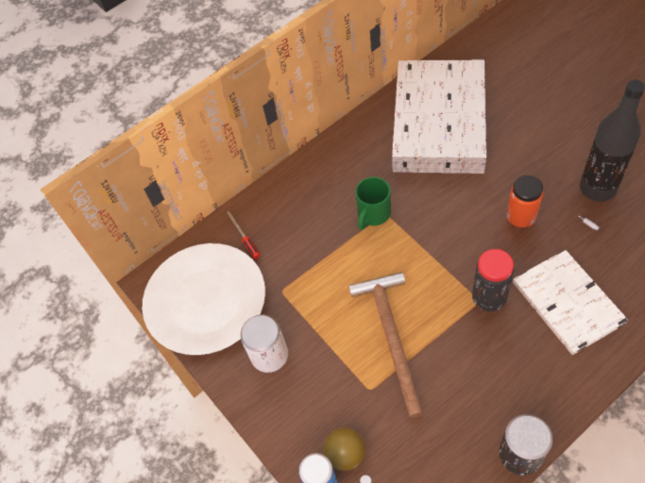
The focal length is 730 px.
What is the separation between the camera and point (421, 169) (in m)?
1.602

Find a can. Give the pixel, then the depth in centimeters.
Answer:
(525, 444), 117.3 centimeters

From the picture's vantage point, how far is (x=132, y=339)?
7.879 ft

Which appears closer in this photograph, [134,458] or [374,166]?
[374,166]

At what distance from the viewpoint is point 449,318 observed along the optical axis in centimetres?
142.0

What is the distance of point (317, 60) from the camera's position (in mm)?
1629

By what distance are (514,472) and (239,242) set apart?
71.4cm

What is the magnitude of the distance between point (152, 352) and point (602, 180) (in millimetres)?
1512

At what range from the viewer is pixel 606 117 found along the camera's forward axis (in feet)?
4.532

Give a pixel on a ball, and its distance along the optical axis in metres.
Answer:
(344, 449), 1.237 metres

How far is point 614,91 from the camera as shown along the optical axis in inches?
66.05

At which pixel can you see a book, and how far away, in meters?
[569,302], 1.399 meters

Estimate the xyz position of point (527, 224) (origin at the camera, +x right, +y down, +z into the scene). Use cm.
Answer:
(41.8, -3.6, 149.6)

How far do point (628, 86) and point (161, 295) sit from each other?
38.33 inches

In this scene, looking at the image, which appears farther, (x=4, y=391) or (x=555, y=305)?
(x=4, y=391)

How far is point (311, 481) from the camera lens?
1.153m

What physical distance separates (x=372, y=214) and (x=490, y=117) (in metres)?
0.395

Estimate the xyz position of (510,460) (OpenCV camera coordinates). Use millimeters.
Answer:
(312, 365, 1214)

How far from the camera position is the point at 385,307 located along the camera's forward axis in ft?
4.653

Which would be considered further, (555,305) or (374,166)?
(374,166)

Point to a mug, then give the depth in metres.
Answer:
[373,195], 1.574 metres
